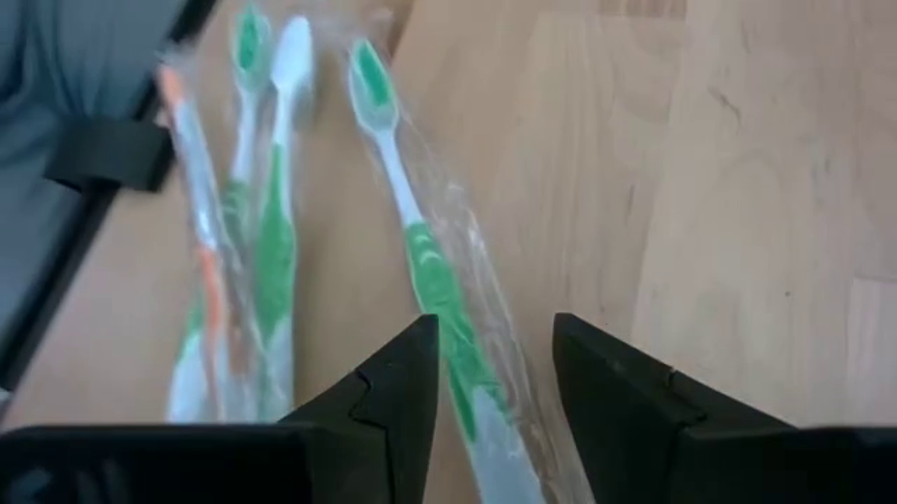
If paint floods the photo upward from the bottom, does the edge rail at column 121, row 154 stay clear of it longer than the wrapped green toothbrush at column 419, row 252?
Yes
Would a robot that believes the wrapped green toothbrush at column 419, row 252 is further right than the edge rail at column 121, row 154 in this view be mistaken?
No
To line the wrapped green toothbrush at column 419, row 252 up vertically with the edge rail at column 121, row 154 in the picture, must the wrapped green toothbrush at column 419, row 252 slide to the left?
Yes
